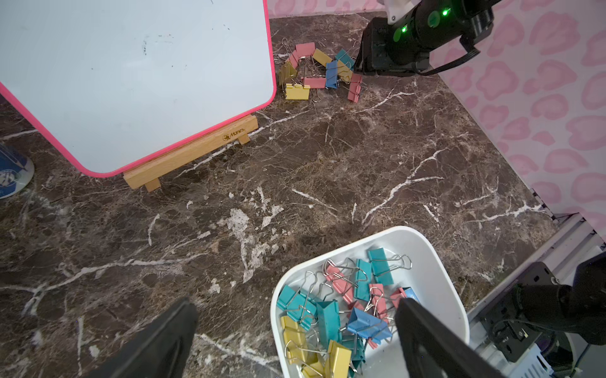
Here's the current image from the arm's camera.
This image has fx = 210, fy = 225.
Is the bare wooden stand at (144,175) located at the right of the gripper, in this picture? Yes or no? no
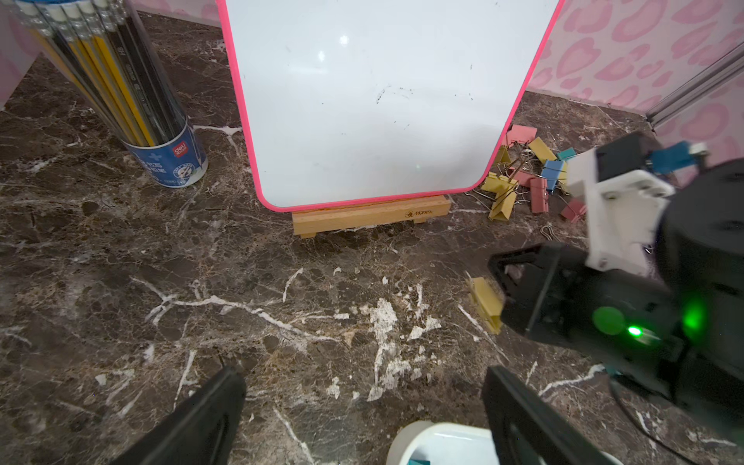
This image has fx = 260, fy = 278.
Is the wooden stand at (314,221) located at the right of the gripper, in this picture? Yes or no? no
